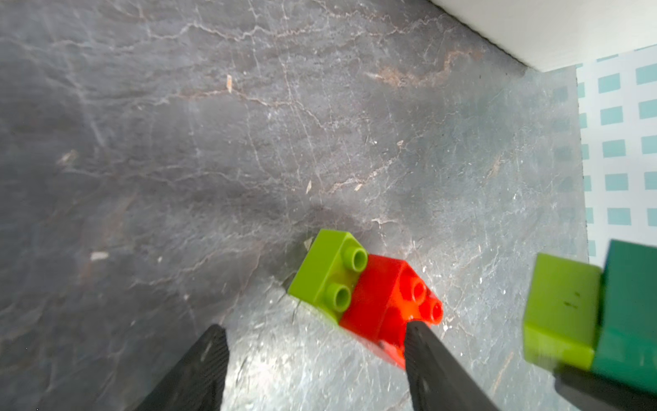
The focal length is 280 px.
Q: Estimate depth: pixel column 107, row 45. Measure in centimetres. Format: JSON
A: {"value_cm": 8.0}
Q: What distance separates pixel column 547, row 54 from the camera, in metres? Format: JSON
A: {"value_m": 0.293}
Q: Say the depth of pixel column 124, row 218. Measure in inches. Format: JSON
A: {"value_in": 3.3}
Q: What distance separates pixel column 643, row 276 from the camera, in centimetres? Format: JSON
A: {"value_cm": 9.3}
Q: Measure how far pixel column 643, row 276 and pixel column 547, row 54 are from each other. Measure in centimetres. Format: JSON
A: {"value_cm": 29.3}
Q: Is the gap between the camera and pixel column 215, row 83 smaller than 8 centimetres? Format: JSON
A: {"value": false}
